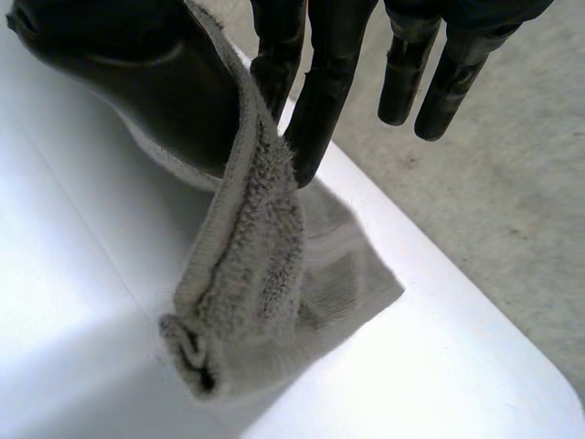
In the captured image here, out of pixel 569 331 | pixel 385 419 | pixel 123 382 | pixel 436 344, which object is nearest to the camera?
pixel 123 382

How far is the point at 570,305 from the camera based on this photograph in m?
0.551

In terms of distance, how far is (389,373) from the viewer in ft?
1.091

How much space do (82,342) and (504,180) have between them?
606 millimetres

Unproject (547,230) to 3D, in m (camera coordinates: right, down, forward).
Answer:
(0.399, 0.021, 0.552)

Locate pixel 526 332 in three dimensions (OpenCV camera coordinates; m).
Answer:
(0.391, 0.191, 0.589)

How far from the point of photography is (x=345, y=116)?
69.7cm

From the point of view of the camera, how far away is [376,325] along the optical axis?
1.211 feet

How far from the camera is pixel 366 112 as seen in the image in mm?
675

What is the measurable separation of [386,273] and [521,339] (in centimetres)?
31.8

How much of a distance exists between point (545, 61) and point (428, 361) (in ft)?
1.529

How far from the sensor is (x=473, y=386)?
1.308 ft

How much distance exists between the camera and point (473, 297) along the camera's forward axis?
1.884ft

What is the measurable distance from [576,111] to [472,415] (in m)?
0.446

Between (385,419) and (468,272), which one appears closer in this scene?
(385,419)

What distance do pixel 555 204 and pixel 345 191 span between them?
1.043ft

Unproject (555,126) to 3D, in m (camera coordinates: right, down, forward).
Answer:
(0.393, -0.133, 0.527)

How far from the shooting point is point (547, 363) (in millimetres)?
563

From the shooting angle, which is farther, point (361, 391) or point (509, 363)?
point (509, 363)

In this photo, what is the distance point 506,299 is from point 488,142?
26.3 cm

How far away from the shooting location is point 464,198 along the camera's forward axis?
0.608 meters

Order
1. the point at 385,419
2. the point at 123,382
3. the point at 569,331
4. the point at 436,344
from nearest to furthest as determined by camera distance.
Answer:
the point at 123,382, the point at 385,419, the point at 436,344, the point at 569,331

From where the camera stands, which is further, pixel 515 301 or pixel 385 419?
pixel 515 301
